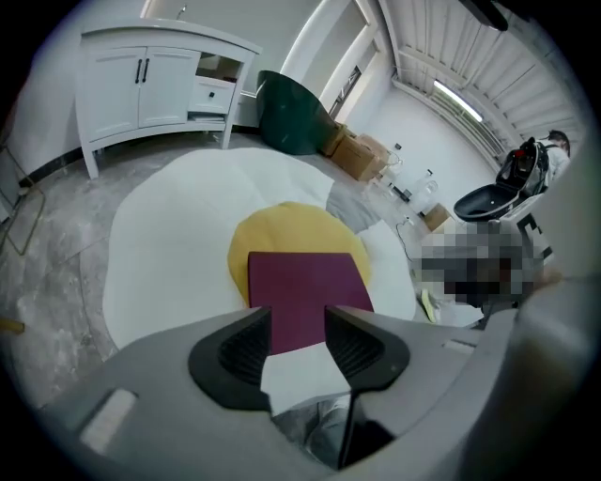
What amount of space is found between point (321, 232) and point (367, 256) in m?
0.158

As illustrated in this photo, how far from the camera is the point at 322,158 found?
1.801 meters

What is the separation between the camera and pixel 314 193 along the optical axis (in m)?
0.543

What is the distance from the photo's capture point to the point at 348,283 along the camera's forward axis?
0.828 ft

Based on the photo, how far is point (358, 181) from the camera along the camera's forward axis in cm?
187.3

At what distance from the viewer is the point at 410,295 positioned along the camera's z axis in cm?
36.2

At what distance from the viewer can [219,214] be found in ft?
0.966

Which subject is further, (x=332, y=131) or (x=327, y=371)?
(x=332, y=131)

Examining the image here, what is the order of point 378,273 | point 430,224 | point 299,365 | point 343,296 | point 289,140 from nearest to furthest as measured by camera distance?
point 299,365 → point 343,296 → point 378,273 → point 289,140 → point 430,224

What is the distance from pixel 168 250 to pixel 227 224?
131 millimetres

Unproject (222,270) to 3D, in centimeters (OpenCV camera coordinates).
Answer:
(-13.3, 4.8, 22.2)

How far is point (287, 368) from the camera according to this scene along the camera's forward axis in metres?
0.164

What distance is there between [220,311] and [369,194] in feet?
6.461

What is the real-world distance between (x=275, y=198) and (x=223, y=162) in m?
0.216

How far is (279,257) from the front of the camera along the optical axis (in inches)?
9.22

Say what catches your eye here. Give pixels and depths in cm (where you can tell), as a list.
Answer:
- book (305, 287): 21.6 cm
- green tub (291, 114): 95.8 cm
- white cabinet (160, 80)

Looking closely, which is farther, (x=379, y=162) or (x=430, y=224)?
(x=430, y=224)

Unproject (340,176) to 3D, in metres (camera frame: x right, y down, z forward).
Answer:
(0.495, -0.808, 1.626)
